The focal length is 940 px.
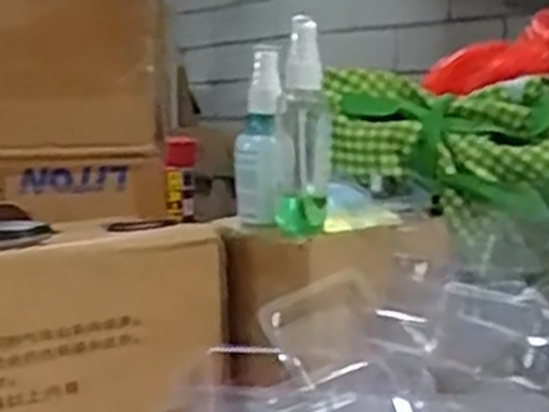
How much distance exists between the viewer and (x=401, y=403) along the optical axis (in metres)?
0.53

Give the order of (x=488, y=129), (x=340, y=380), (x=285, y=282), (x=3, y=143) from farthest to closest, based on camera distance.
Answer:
(x=3, y=143)
(x=488, y=129)
(x=285, y=282)
(x=340, y=380)

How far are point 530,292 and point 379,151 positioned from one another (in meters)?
0.17

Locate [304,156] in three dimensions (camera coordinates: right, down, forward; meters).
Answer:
(0.020, -0.033, 0.627)

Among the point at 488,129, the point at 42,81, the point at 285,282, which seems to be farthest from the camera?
the point at 42,81

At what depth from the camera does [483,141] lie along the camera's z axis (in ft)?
2.18

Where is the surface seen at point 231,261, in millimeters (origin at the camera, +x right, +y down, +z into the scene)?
(-28, 36, 614)

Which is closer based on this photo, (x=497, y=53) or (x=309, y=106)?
(x=309, y=106)

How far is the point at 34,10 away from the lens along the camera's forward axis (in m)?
0.79

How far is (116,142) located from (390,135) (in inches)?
9.64

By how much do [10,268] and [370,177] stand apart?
279 millimetres

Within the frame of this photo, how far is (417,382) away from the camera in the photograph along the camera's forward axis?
0.54m

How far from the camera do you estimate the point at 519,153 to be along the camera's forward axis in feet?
2.13

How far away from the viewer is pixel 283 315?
0.57 m

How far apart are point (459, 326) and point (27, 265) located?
258 mm

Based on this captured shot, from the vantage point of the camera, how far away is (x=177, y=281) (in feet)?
1.94

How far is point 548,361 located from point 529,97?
213mm

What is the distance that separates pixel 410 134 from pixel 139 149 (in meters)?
0.24

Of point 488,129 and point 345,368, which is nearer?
point 345,368

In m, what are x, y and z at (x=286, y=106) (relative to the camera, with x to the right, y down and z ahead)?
(0.008, -0.065, 0.614)

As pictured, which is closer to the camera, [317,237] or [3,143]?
[317,237]

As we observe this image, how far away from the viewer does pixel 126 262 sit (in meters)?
0.57

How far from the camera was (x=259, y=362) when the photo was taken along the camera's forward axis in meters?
0.53
